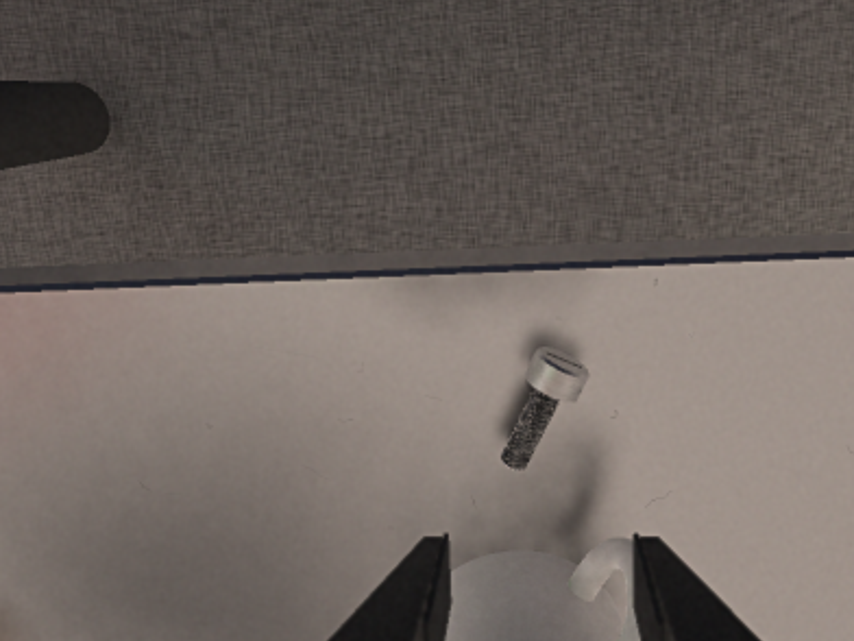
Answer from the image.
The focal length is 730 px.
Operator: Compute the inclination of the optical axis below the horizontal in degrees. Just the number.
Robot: 71
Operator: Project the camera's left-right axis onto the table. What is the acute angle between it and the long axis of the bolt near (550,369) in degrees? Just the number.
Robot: 67
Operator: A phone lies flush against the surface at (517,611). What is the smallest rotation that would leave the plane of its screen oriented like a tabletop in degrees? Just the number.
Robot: 87
